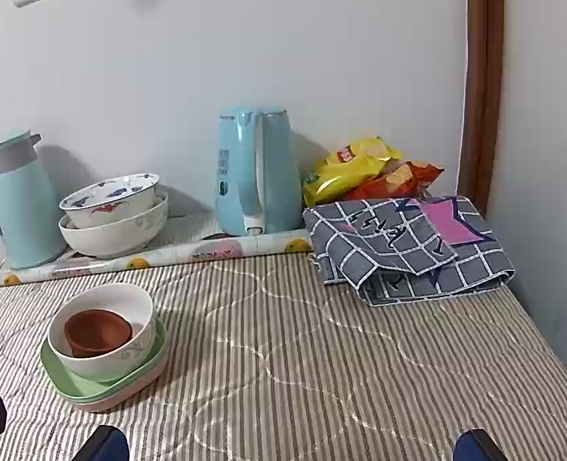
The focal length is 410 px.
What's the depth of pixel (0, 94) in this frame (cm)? I'd estimate 64.2 centimeters.
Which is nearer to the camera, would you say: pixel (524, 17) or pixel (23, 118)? That's pixel (524, 17).
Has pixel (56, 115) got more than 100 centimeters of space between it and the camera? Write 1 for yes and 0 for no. 0
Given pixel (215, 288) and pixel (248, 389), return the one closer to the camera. Pixel (248, 389) is the nearer one.
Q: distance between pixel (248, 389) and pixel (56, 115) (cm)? It comes to 63.0 centimeters.
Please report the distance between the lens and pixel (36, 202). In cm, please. It's roughly 63.1 centimeters from the lens.
